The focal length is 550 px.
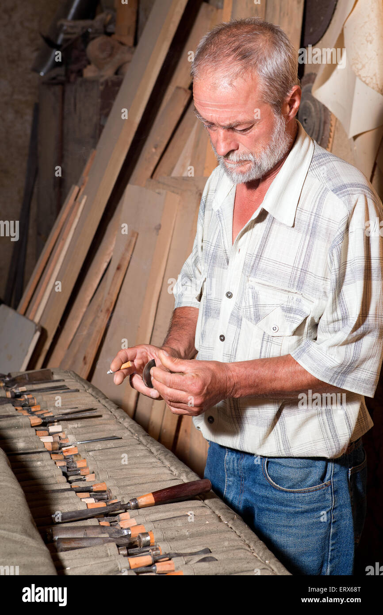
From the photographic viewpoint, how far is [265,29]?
143 centimetres

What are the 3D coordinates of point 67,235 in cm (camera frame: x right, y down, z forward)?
(-97, -56, 429)

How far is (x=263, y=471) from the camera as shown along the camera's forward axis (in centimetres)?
163

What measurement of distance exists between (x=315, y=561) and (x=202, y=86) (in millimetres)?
1373

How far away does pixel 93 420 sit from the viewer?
2051 mm

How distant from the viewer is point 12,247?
6715 mm

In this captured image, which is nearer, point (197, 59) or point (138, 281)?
point (197, 59)

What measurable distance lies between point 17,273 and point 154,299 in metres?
4.04

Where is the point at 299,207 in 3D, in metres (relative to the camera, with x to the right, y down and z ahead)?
(0.30, -0.28, 1.51)

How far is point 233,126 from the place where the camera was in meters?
1.43

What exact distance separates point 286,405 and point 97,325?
2.05 metres

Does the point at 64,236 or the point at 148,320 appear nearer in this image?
the point at 148,320

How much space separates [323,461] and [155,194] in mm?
1905

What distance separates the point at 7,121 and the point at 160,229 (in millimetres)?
4335

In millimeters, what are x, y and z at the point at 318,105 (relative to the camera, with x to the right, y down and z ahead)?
(560, -889, 2422)

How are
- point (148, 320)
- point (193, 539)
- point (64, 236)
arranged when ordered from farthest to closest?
point (64, 236), point (148, 320), point (193, 539)

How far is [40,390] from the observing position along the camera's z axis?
2289 millimetres

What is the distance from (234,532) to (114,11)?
526cm

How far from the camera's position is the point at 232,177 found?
60.9 inches

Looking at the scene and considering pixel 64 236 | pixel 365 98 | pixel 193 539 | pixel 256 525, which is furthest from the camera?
pixel 64 236

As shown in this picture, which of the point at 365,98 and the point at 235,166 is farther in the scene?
the point at 365,98

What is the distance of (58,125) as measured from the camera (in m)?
5.75

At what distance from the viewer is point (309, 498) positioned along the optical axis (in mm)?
1585
